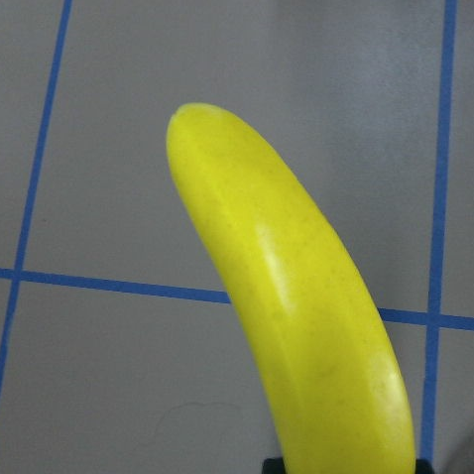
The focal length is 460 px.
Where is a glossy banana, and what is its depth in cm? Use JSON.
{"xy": [316, 334], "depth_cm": 13.3}
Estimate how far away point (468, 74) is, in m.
0.40
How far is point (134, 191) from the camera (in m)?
0.45
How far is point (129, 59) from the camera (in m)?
0.47
